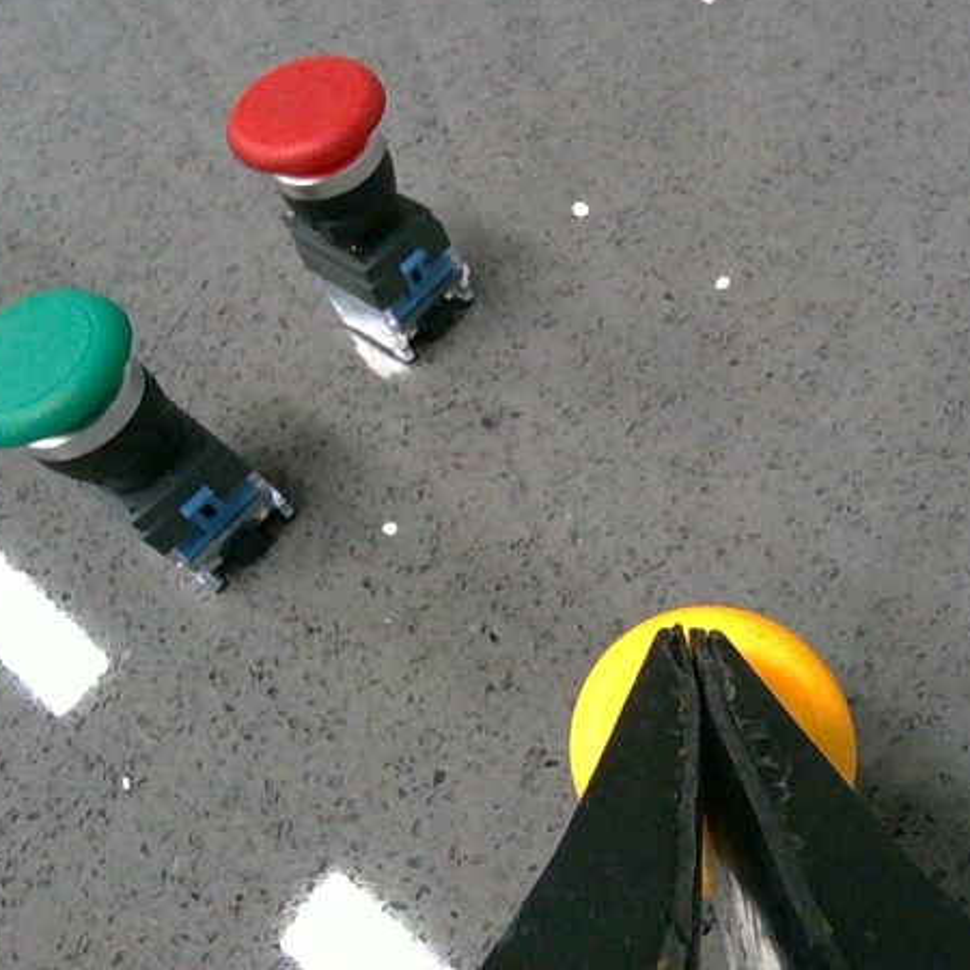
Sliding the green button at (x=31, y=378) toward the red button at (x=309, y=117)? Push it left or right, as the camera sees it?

right

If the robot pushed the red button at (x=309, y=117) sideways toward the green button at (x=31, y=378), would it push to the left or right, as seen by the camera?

left

